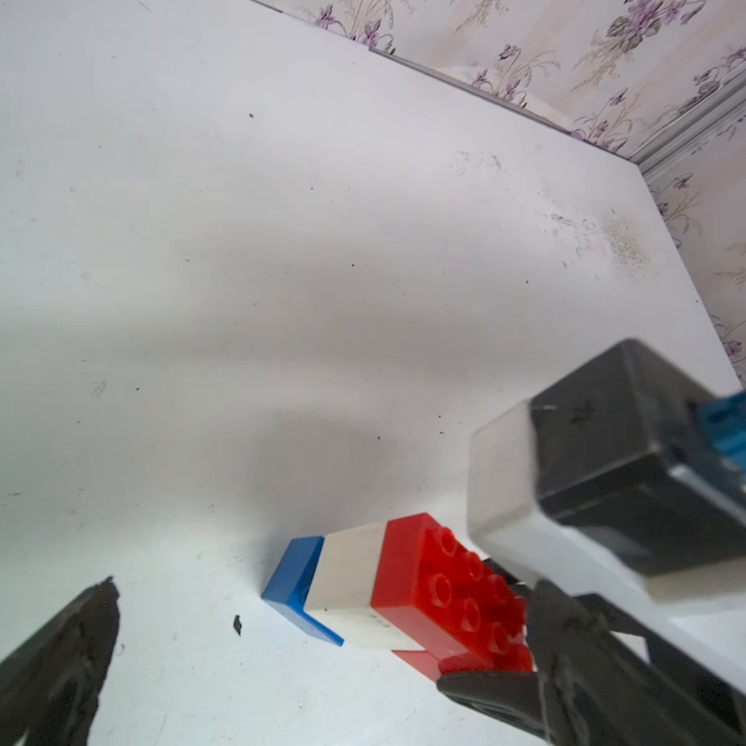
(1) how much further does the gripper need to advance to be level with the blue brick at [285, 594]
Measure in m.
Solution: 0.068 metres
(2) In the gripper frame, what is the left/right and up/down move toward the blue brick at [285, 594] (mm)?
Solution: left: 17 millimetres, then down: 90 millimetres
